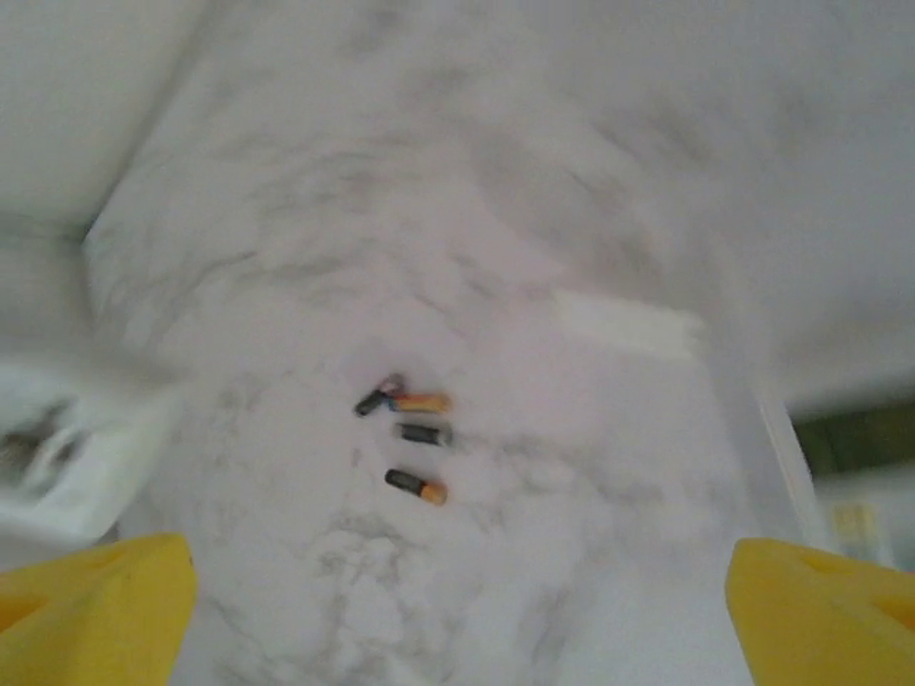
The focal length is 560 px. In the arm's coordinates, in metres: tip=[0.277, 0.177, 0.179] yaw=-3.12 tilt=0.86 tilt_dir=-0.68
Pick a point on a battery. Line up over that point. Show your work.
Battery: pixel (411, 432)
Spot straight below the gripper: (749, 467)
Offset right in the image ≈ -0.177 m
Offset up in the image ≈ 0.006 m
Image right, in the arm's axes = (cos(yaw), sin(yaw)) = (cos(-3.12), sin(-3.12)) = (-1.000, -0.022)
Image up, in the arm's axes = (-sin(yaw), cos(yaw)) = (0.022, -1.000)
Move = offset right * image right + offset up * image up = -0.177 * (-1.000, -0.022) + 0.006 * (0.022, -1.000) = (0.177, -0.002) m
New position = tip + move = (0.277, 0.177) + (0.177, -0.002) = (0.454, 0.175) m
Length of the move = sqrt(0.177^2 + (-0.002)^2) = 0.177 m
Lined up to begin with (within 0.02 m)? 0.177 >= 0.02, so no
